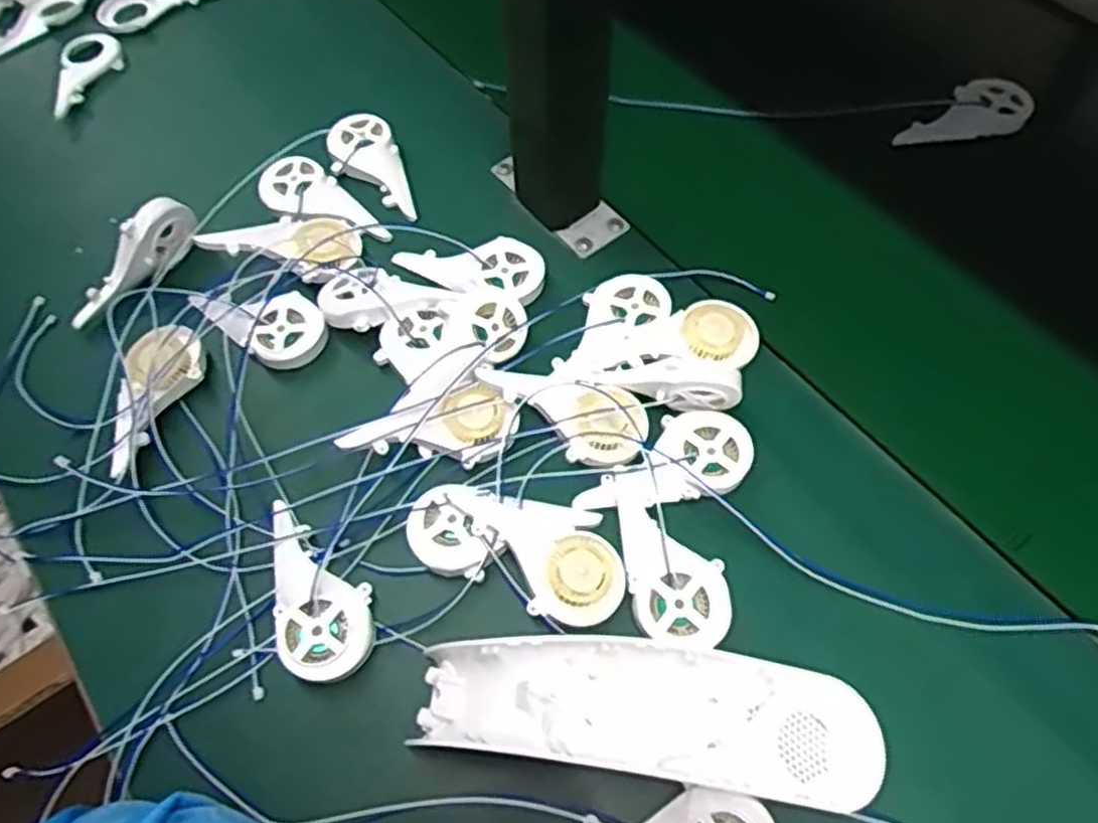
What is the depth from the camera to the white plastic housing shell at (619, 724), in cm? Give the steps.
Opposite edges: (424, 675), (886, 749)
Real size across the view ≈ 19.9 cm
Apparent size = √((886 - 424)² + (749 - 675)²) = 468 px
Focal length ≈ 780 px
Distance from the camera = focal length · real size / apparent size = 780 · 19.9 / 468 = 33.2 cm
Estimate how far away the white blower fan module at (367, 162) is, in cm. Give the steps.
Opposite edges: (376, 115), (408, 221)
Real size across the view ≈ 7.5 cm
Apparent size = √((408 - 376)² + (221 - 115)²) = 111 px
Distance from the camera = focal length · real size / apparent size = 780 · 7.5 / 111 = 52.7 cm
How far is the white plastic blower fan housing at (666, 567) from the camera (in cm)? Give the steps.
Opposite edges: (639, 502), (661, 641)
Real size across the view ≈ 6.7 cm
Apparent size = √((661 - 639)² + (641 - 502)²) = 141 px
Distance from the camera = focal length · real size / apparent size = 780 · 6.7 / 141 = 37.1 cm
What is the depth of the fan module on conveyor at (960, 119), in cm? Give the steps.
Opposite edges: (895, 135), (1032, 116)
Real size across the view ≈ 9.5 cm
Apparent size = √((1032 - 895)² + (135 - 116)²) = 138 px
Distance from the camera = focal length · real size / apparent size = 780 · 9.5 / 138 = 53.7 cm
